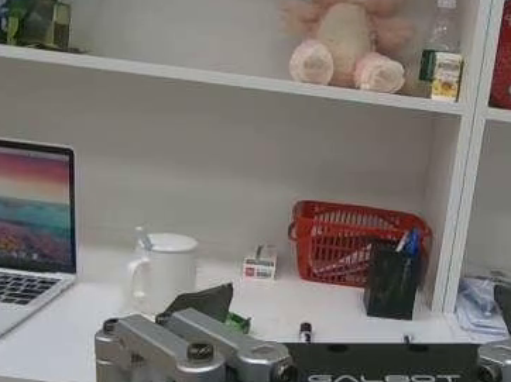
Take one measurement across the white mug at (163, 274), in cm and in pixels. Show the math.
Real size ≈ 9.1 cm
Opposite edges: (129, 274), (195, 274)
Size in the image = 195 - 129 = 66 px
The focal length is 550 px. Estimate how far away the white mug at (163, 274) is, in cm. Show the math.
Distance = focal length · real size / size in the image = 550 · 9.1 / 66 = 75.8 cm
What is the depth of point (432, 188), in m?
1.061
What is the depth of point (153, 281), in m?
0.763
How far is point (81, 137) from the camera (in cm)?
112.4
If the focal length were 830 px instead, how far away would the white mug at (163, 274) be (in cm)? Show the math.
Distance = focal length · real size / size in the image = 830 · 9.1 / 66 = 114.4 cm
